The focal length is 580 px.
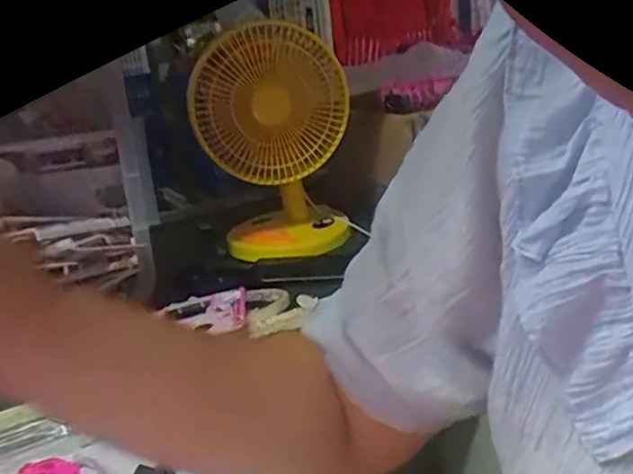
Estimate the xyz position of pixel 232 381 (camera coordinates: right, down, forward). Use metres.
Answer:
(-0.043, 0.073, 0.295)

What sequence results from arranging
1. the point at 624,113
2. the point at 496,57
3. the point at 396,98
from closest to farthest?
the point at 624,113 < the point at 496,57 < the point at 396,98

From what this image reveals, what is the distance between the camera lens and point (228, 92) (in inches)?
30.74

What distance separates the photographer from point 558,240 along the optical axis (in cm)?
24.0

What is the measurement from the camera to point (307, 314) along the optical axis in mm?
676

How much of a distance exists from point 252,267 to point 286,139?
187 millimetres

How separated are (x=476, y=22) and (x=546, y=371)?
2.410 m

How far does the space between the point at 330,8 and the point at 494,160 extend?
1914mm

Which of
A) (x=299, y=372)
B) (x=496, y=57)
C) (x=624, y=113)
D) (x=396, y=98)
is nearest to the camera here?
(x=624, y=113)

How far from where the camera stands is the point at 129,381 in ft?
0.817

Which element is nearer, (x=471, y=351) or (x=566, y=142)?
(x=566, y=142)

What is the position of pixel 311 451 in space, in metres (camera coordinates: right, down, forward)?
(-0.003, 0.124, 0.335)

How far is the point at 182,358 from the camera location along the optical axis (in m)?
0.270

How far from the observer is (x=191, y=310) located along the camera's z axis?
708 mm

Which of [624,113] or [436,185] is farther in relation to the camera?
[436,185]

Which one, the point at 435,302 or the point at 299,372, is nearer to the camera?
the point at 435,302

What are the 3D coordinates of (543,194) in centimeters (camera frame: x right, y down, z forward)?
(9.8, -1.8, 25.0)

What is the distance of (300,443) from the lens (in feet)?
1.086

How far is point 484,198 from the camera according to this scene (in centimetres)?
27.8

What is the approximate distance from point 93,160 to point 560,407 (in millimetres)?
635

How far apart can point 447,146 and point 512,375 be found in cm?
11.5

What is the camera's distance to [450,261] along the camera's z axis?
0.285m

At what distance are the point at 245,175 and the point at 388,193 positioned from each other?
1.640 feet
